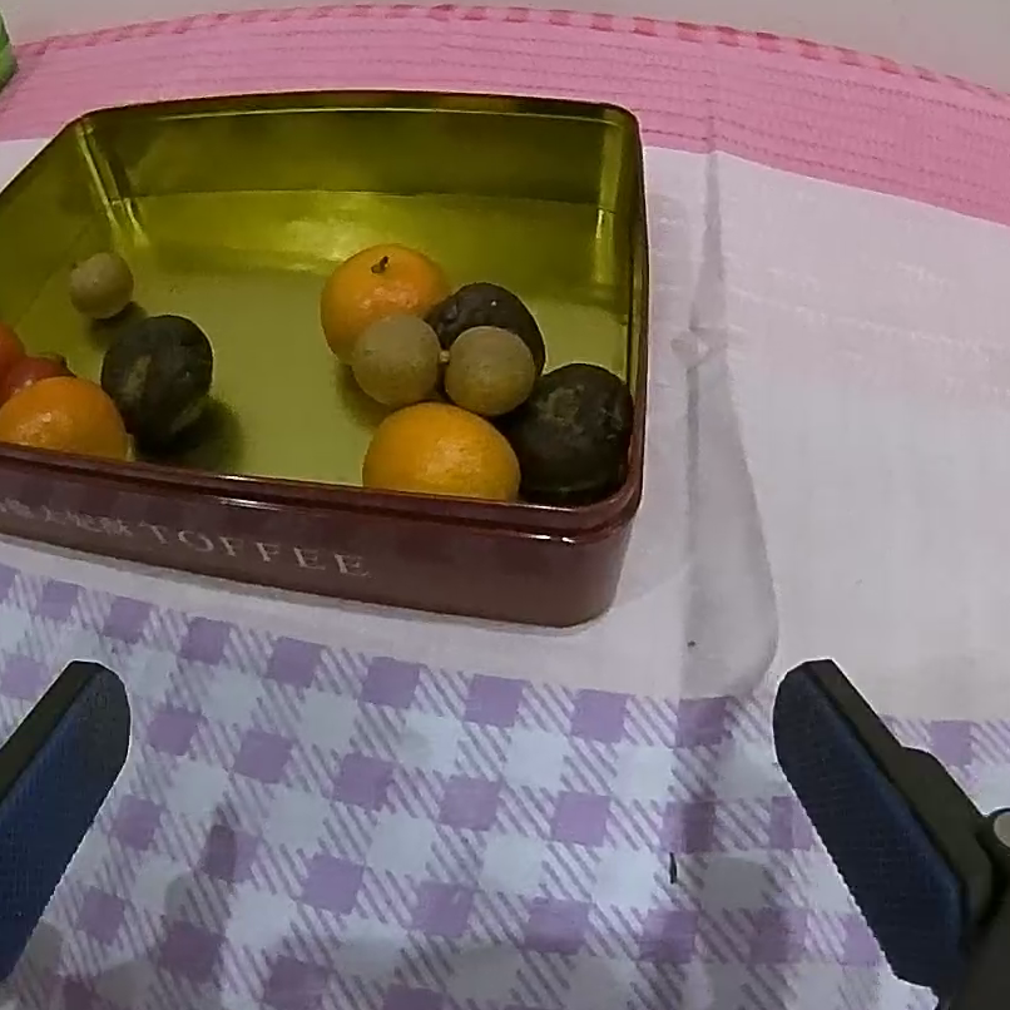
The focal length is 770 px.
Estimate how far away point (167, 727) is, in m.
0.18
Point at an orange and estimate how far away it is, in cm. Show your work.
Pixel: (439, 449)
Opposite edges: (370, 442), (516, 456)
Size in pixels = sqrt((516 - 370)^2 + (456 - 442)^2) = 147 px
Real size ≈ 3.7 cm
Distance from the camera = focal length * real size / size in pixels = 770 * 3.7 / 147 = 19.4 cm
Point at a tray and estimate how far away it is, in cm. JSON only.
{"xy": [237, 201], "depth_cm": 31.1}
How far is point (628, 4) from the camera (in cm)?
40.7
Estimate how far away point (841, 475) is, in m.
0.21
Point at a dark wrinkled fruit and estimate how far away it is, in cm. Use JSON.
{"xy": [159, 365], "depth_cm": 21.7}
